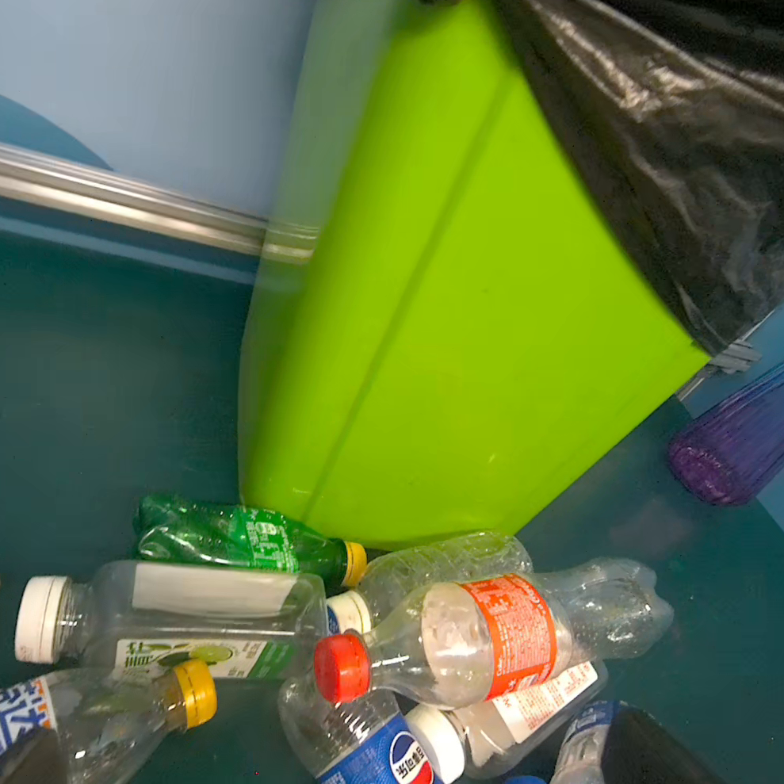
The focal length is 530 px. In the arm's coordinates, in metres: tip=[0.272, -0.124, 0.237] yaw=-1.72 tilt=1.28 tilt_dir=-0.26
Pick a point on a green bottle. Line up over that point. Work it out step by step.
Green bottle: at (189, 533)
Spot straight below the gripper: below the picture
Gap right in the picture ≈ -0.015 m
Gap up in the picture ≈ 0.154 m
Picture right, in the arm's axes = (cos(yaw), sin(yaw)) = (cos(-1.72), sin(-1.72)) = (-0.149, -0.989)
Picture up, in the arm's axes = (-sin(yaw), cos(yaw)) = (0.989, -0.149)
Move = gap right * picture right + gap up * picture up = -0.015 * (-0.149, -0.989) + 0.154 * (0.989, -0.149) = (0.155, -0.008) m
Goal = tip + move = (0.272, -0.124) + (0.155, -0.008) = (0.427, -0.132) m
Distance to move = sqrt(0.155^2 + (-0.008)^2) = 0.155 m
Lined up before the move (within 0.02 m)? 0.155 >= 0.02, so no
